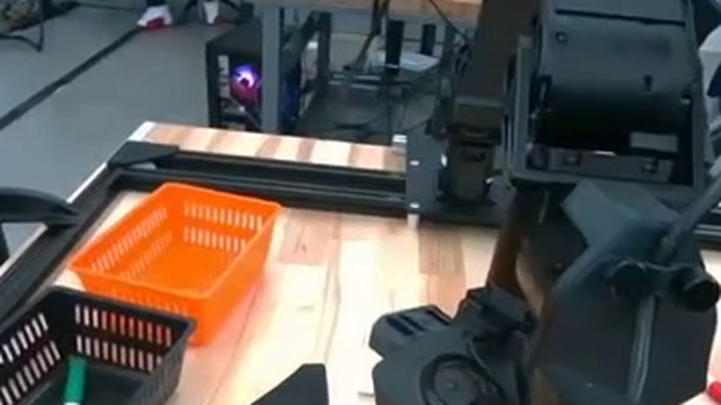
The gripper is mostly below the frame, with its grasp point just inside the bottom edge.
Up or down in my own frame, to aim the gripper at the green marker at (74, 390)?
It's down.
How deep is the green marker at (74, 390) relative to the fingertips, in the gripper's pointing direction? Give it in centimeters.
It's 28.0 centimeters.
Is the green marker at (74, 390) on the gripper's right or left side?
Left, as far as I can tell.
